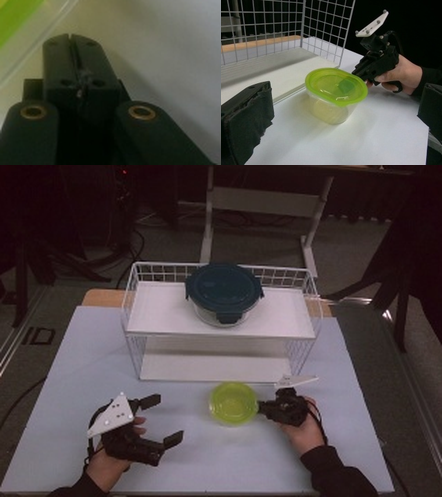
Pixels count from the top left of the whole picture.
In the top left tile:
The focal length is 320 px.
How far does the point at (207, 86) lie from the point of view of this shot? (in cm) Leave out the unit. 12.2
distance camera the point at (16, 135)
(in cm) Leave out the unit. 6.4
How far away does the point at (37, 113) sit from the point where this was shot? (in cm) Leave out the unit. 7.2
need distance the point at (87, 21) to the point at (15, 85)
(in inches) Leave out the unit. 1.7
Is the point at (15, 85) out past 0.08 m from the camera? yes
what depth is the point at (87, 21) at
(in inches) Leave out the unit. 5.2
